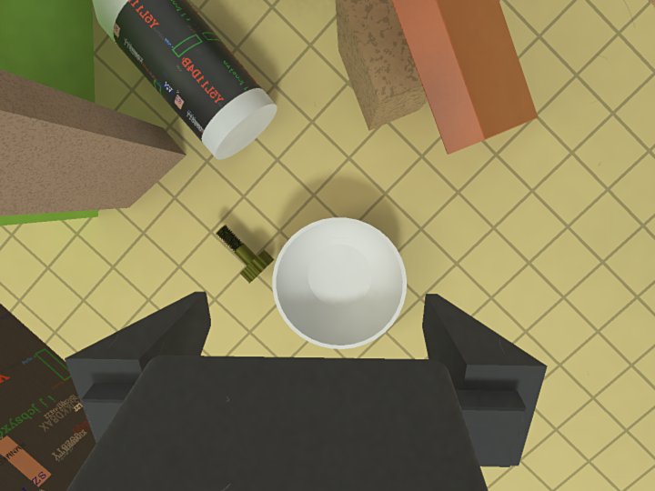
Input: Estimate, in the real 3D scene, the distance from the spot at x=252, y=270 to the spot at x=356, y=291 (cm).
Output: 9.1
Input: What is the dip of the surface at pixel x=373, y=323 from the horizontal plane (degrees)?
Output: 65
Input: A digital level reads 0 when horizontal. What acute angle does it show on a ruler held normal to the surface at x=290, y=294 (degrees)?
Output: 31
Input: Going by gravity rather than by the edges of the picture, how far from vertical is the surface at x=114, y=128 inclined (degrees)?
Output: 0
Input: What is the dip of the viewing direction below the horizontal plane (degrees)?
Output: 82
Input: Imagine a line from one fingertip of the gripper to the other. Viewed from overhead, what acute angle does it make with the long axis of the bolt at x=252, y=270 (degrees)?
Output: 46
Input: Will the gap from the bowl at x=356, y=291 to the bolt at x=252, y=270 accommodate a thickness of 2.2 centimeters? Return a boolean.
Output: False
